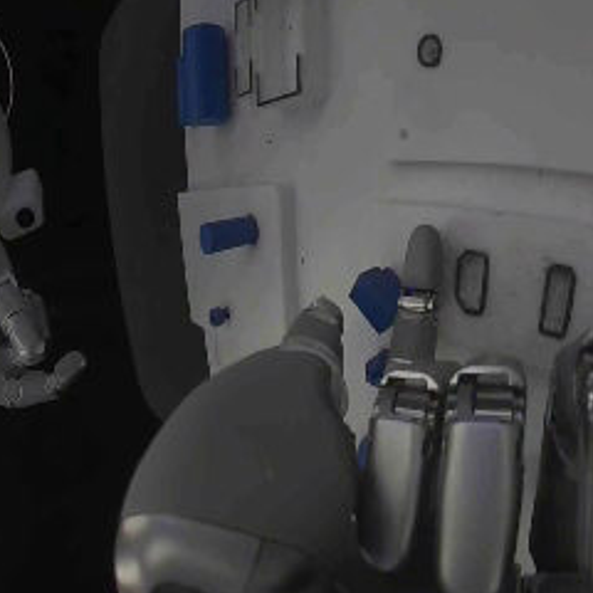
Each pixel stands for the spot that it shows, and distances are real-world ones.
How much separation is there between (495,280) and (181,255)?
12.99 inches

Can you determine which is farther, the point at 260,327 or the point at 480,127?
the point at 260,327

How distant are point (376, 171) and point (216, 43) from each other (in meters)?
0.154

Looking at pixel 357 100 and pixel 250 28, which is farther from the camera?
pixel 250 28

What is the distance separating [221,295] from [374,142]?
6.73 inches

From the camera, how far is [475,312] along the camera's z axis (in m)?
0.135

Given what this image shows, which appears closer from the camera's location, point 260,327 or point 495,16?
point 495,16

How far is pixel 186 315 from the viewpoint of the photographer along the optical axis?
15.72 inches

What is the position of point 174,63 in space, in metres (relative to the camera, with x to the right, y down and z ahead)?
(-0.133, -0.196, 0.318)

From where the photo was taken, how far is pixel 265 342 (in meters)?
0.253

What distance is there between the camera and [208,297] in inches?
11.98

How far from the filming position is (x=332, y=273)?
20.8cm

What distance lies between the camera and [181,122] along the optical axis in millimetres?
259

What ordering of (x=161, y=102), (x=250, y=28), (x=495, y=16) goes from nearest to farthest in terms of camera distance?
1. (x=495, y=16)
2. (x=250, y=28)
3. (x=161, y=102)

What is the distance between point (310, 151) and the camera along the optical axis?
7.96 inches

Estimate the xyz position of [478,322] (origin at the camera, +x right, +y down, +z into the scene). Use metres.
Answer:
(0.081, 0.009, 0.137)

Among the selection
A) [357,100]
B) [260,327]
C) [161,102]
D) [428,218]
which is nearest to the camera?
[428,218]

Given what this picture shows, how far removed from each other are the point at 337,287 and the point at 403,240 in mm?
60

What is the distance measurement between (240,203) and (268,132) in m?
0.045

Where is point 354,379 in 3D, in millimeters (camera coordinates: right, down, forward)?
(37, 43, 212)

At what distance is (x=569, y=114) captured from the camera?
0.091 meters

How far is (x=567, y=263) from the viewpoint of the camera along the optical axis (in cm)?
10.2

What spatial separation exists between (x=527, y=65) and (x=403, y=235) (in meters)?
0.083
